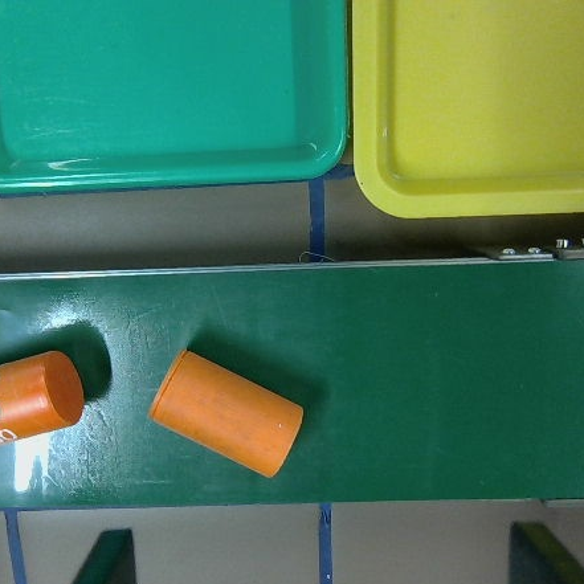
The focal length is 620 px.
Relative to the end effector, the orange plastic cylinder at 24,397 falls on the left.
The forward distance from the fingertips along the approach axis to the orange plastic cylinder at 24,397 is 19.1 centimetres.
